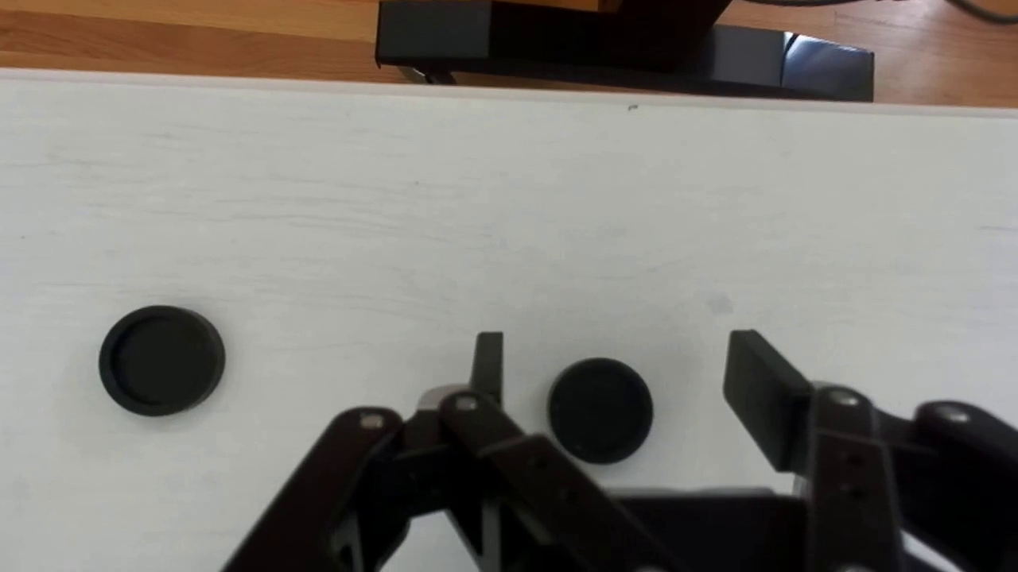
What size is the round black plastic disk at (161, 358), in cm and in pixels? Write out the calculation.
Physical span ≈ 3.1 cm
Opposite edges: (161, 306), (161, 415)
Apparent span = 415 - 306 = 109 px
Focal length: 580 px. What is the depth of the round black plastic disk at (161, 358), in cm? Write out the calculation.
Distance = focal length × physical span / apparent span = 580 × 3.1 / 109 = 16.5 cm
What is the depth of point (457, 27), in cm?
69.4
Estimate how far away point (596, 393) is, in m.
0.174
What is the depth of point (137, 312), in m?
0.165
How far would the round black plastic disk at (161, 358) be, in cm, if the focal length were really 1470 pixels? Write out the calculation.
Distance = focal length × physical span / apparent span = 1470 × 3.1 / 109 = 41.8 cm
